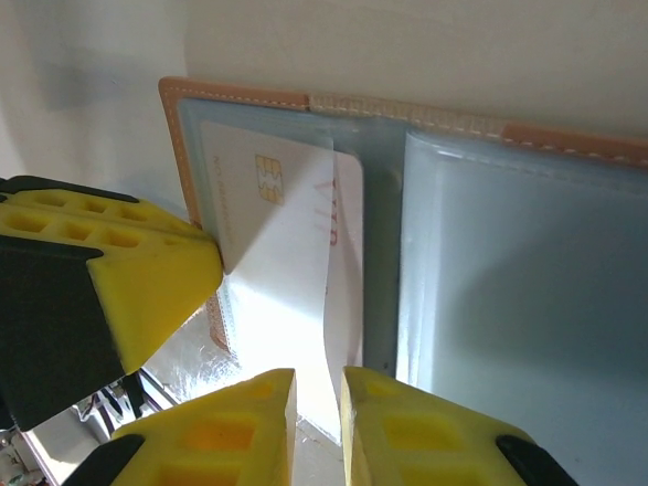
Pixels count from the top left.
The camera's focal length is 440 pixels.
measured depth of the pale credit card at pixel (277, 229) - 11 centimetres
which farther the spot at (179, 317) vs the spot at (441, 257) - The spot at (179, 317)
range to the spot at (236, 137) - 11 centimetres
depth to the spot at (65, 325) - 11 centimetres
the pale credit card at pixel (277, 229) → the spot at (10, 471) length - 142 centimetres
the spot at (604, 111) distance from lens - 6 centimetres
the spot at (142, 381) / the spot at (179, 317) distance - 22 centimetres
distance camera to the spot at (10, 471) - 111 centimetres
